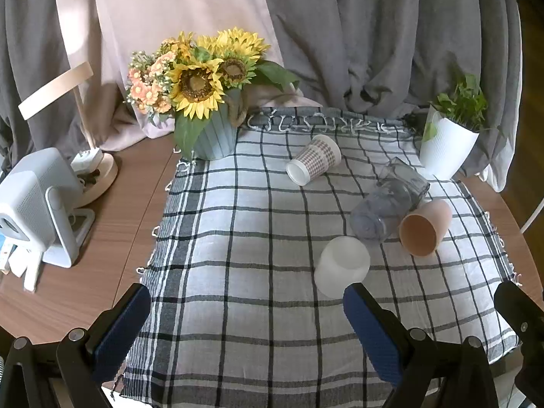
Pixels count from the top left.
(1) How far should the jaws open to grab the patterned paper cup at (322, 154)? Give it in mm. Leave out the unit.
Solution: 58
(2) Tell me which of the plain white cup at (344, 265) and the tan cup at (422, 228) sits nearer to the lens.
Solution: plain white cup
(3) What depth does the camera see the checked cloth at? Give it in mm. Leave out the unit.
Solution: 270
